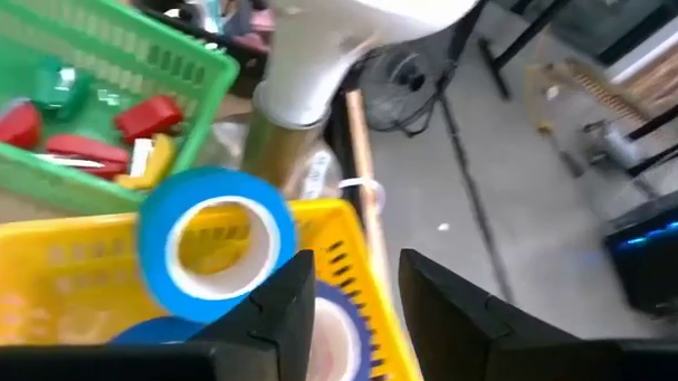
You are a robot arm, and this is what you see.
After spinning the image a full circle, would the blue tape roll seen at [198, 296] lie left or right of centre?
left

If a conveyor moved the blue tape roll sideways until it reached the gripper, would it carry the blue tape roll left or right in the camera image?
right

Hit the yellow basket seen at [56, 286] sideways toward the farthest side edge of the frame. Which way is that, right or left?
right

